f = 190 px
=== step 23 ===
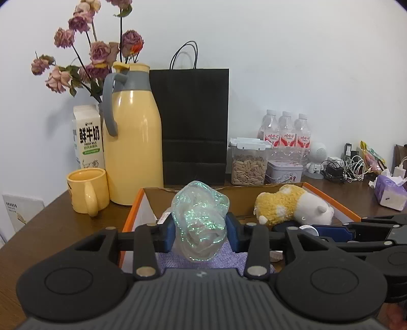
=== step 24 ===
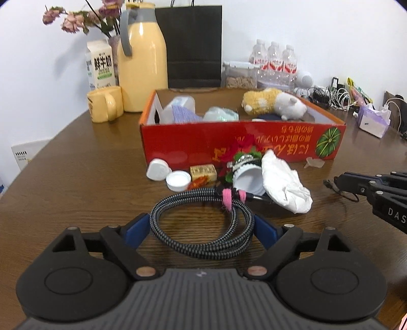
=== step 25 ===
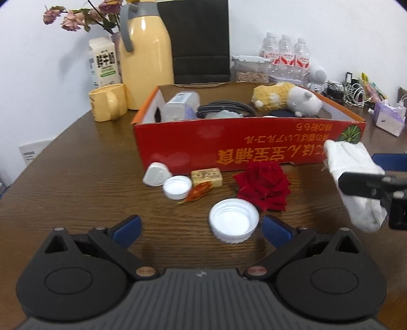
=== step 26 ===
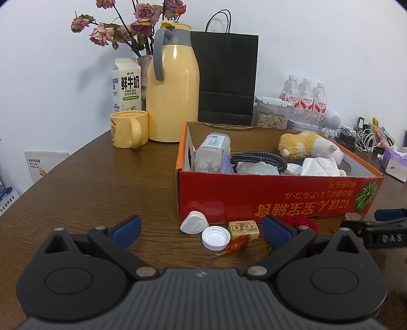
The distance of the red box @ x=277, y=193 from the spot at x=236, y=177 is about 0.054 m.
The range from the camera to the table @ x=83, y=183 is 0.278 m.
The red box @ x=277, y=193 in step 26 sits 0.194 m from the camera.
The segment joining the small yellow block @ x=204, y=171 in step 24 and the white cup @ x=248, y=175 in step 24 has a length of 0.060 m.
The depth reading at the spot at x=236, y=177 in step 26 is 0.182 m.
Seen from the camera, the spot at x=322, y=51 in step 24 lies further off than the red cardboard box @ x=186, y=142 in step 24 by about 0.364 m.
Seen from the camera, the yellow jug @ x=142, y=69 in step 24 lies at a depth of 0.412 m.
